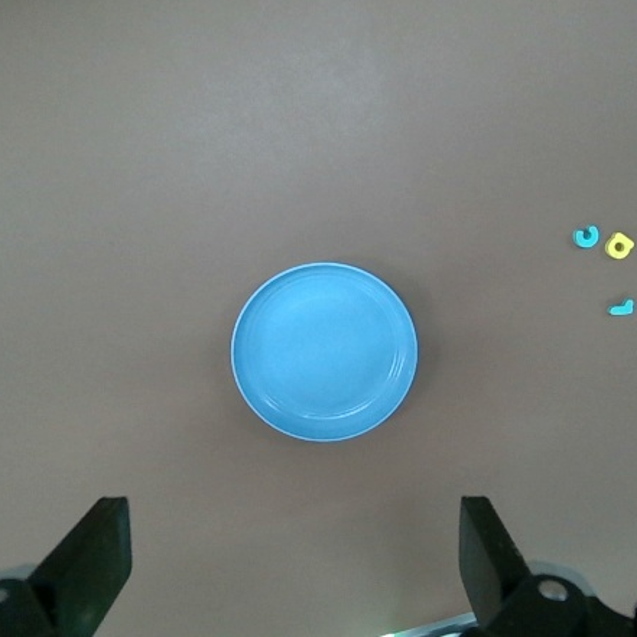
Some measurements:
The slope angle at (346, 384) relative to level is 3°.
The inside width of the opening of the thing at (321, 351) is 18.6 centimetres.
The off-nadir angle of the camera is 13°.
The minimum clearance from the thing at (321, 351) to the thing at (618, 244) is 22.5 centimetres.
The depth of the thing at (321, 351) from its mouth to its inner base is 1.9 centimetres.
